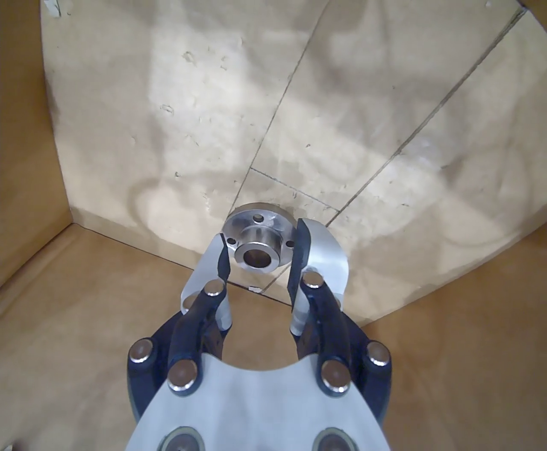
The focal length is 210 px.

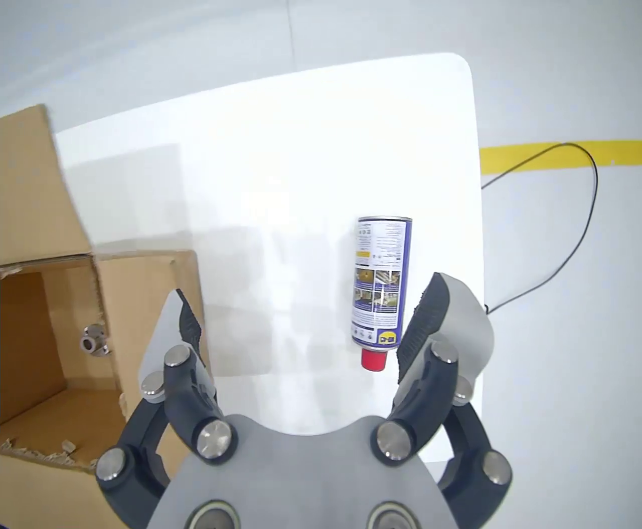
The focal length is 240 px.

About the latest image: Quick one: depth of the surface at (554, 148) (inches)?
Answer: around 31.1 inches
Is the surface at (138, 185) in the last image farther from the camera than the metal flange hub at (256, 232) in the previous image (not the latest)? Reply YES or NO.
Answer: YES
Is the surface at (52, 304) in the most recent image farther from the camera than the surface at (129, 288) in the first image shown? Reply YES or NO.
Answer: YES
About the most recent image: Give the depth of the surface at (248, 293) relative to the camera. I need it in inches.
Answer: around 14.5 inches
